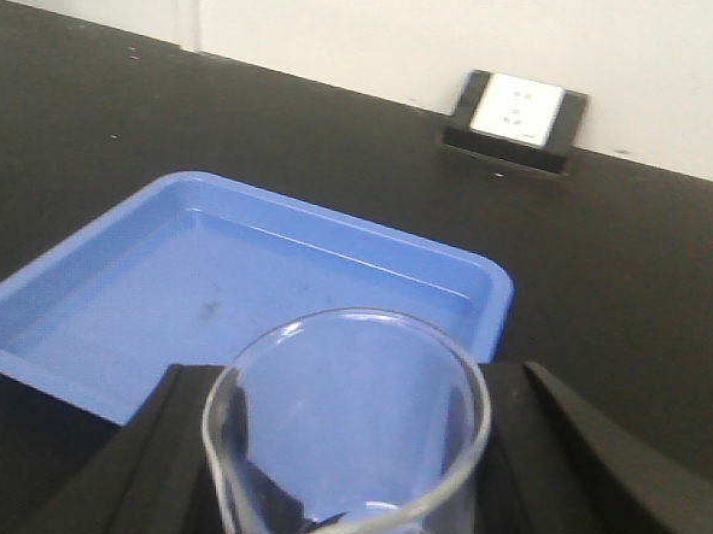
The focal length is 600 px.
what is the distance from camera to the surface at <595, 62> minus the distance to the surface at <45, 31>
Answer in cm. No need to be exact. -23 centimetres
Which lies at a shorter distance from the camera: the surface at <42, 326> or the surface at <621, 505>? the surface at <621, 505>
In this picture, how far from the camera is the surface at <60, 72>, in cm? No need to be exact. 81 centimetres
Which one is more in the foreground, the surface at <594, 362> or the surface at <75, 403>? the surface at <75, 403>
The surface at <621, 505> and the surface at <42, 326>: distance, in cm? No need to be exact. 43 centimetres
